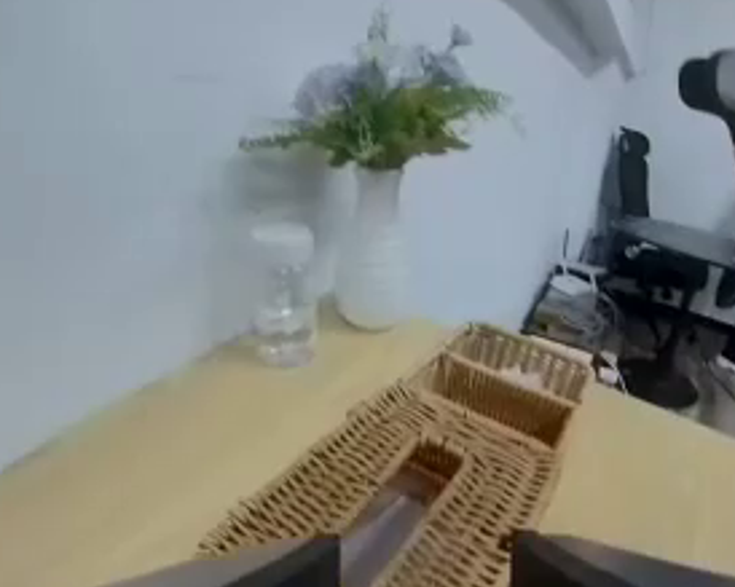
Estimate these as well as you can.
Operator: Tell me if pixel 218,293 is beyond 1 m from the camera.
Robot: No
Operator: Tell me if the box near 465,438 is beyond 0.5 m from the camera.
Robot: No
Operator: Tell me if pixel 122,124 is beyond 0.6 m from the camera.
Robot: No
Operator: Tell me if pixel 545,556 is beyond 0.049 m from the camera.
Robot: Yes
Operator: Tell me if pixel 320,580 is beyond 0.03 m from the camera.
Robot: Yes
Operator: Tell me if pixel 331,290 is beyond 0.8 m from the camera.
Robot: No
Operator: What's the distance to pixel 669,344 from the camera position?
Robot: 1.487 m
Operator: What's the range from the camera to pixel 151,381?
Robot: 0.411 m
